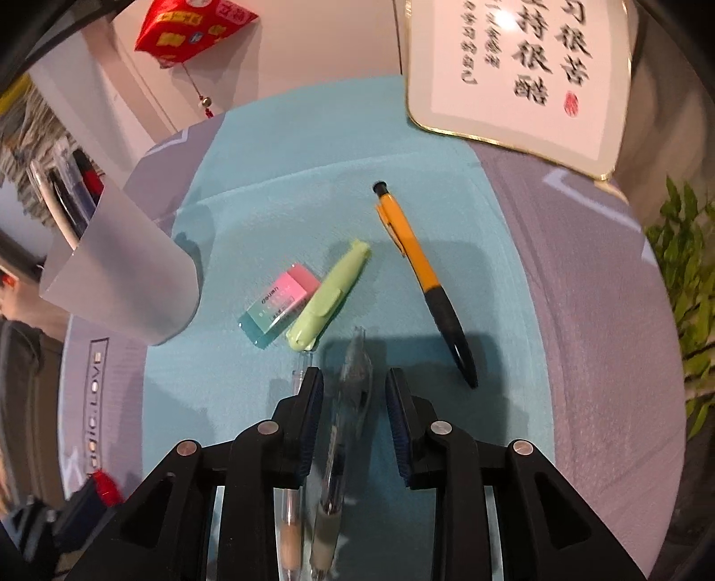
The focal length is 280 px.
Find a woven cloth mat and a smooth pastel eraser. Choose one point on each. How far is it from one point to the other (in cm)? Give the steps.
Woven cloth mat: at (277, 148), depth ≈ 20.9 cm
Smooth pastel eraser: at (279, 304), depth ≈ 13.9 cm
Gap in the image plane ≈ 14.2 cm
Depth gap = 20.9 - 13.9 = 7.0 cm
Distance = √(gap in the image plane² + depth gap²) = √(14.2² + 7.0²) = 15.8 cm
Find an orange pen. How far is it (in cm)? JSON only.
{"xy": [420, 277], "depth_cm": 13.9}
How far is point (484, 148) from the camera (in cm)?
17.4
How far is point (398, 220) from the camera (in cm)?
15.2
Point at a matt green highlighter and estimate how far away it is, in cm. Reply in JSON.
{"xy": [329, 297], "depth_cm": 13.6}
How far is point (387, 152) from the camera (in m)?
0.18
